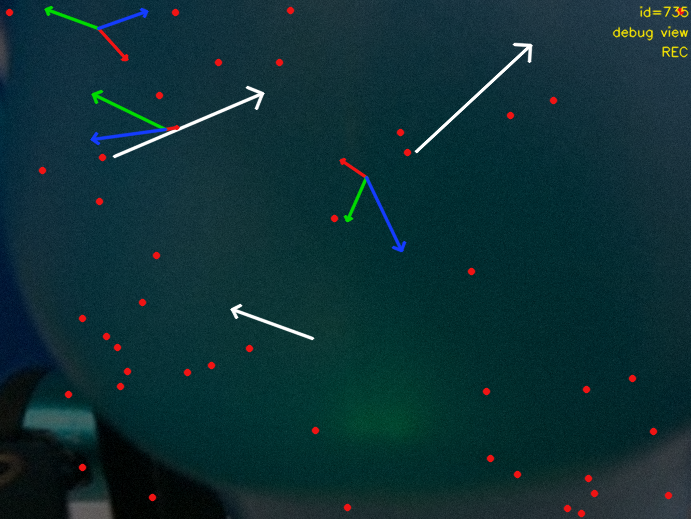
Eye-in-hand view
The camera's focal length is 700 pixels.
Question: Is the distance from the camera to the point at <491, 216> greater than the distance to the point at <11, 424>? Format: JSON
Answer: {"estimate": false}

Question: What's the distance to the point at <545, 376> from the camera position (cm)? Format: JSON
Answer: {"estimate_cm": 4.8}

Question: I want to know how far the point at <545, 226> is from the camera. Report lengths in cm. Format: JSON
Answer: {"estimate_cm": 4.6}

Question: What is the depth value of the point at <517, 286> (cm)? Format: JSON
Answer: {"estimate_cm": 4.7}

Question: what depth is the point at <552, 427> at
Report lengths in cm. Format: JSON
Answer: {"estimate_cm": 4.9}

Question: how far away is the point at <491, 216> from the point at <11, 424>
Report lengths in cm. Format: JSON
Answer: {"estimate_cm": 5.4}

